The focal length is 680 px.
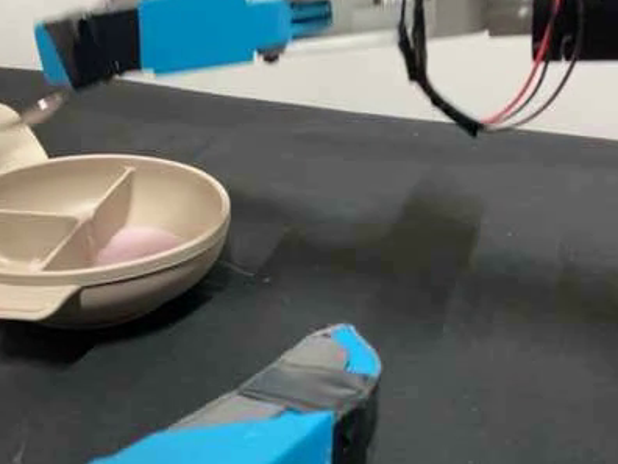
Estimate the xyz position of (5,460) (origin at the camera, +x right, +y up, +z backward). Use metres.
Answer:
(-0.123, -0.092, -0.265)

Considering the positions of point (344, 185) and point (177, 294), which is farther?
point (344, 185)

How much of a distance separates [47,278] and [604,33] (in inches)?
9.78

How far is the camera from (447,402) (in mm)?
310

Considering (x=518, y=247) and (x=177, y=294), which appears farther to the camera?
(x=518, y=247)

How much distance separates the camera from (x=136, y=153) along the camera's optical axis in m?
0.581

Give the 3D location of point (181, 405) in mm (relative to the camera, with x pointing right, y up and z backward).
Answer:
(-57, -78, -299)

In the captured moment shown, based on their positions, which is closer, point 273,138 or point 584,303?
point 584,303

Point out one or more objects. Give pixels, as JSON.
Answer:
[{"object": "spoon", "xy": [38, 110]}]

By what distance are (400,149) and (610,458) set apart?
1.159 ft

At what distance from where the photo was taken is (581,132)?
643 millimetres

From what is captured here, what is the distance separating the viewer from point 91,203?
44.0 cm

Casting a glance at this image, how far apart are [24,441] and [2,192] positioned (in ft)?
0.622

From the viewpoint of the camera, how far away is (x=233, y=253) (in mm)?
426

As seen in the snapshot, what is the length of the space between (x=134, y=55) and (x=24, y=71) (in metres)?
0.552

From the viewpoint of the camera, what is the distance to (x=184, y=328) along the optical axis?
13.83 inches

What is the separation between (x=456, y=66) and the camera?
2.132ft

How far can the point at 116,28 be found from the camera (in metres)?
0.324
